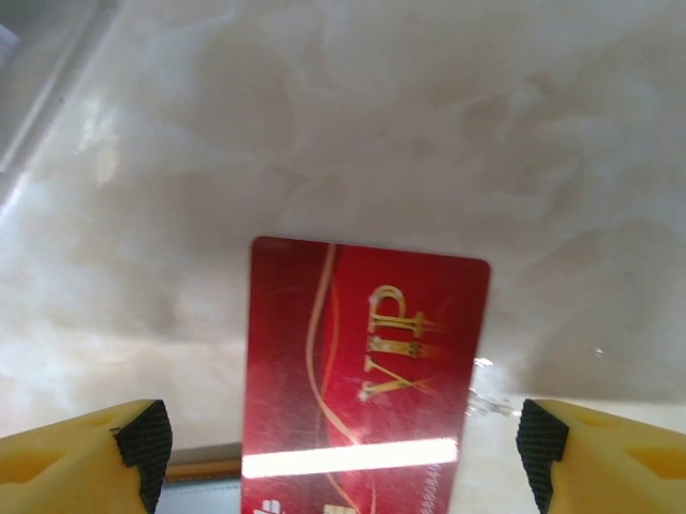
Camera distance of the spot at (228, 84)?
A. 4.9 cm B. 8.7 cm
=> B. 8.7 cm
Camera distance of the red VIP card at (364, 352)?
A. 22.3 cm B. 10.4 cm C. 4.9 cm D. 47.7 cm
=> B. 10.4 cm
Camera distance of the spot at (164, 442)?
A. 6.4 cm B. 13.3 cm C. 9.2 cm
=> C. 9.2 cm
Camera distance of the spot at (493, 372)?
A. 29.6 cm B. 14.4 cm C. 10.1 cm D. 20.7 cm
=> C. 10.1 cm
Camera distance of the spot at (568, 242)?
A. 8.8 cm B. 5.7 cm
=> A. 8.8 cm
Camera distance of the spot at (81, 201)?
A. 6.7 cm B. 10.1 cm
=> B. 10.1 cm
